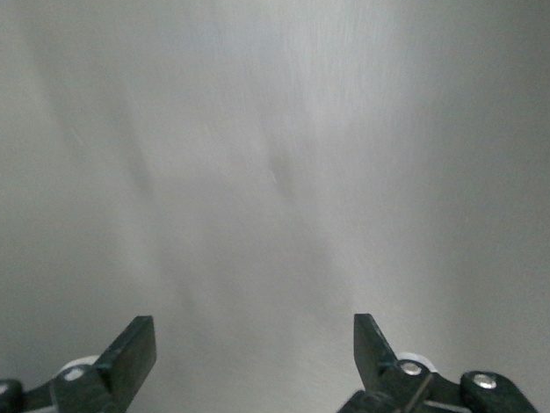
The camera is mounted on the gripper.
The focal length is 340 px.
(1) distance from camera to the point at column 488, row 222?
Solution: 23.1 cm.
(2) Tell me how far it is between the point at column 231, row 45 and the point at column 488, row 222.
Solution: 20.9 cm.
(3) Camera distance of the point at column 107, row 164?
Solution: 23.6 cm.
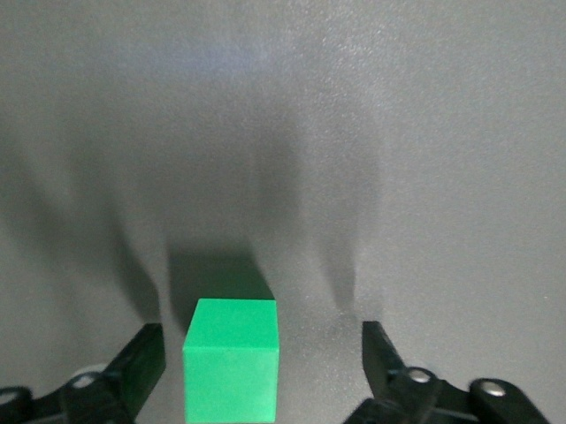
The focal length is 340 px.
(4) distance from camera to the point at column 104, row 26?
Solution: 11.9 cm.
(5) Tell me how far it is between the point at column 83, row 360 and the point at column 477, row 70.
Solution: 20.9 cm.
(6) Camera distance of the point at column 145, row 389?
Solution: 13.2 cm.
